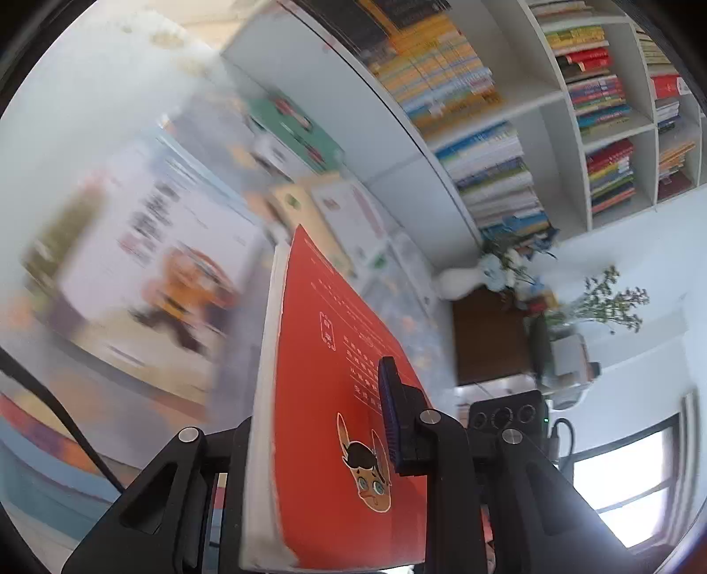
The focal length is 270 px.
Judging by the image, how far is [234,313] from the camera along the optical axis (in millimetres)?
263

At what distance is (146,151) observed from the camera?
8.18 inches

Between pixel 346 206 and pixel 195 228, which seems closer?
pixel 195 228

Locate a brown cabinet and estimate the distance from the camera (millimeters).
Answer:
[486, 340], 756 millimeters

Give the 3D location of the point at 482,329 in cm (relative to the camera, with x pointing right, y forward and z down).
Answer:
(41.7, 78.3, 11.2)

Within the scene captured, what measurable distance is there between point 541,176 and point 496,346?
60.2 centimetres

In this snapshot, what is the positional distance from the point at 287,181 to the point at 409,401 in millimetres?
395

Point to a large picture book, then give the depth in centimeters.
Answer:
(168,264), 21.0 centimeters

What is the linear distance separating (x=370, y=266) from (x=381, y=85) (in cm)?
39.0

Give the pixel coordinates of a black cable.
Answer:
(53, 405)

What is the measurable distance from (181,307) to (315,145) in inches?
16.67

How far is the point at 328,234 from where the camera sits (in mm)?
414

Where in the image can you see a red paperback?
[335, 397]

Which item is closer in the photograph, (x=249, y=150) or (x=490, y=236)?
(x=249, y=150)

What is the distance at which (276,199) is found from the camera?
0.342m

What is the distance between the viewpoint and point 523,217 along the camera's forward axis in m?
0.690

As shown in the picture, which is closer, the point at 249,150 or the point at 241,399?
the point at 241,399

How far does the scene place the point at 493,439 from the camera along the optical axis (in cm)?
6.7

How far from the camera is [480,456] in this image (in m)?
0.060

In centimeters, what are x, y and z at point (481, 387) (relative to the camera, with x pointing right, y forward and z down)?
(41.1, 74.4, 29.6)

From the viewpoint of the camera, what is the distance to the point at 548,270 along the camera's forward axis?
0.776m

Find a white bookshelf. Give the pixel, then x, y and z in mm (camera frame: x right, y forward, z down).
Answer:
(552, 146), at (648, 593, -475)
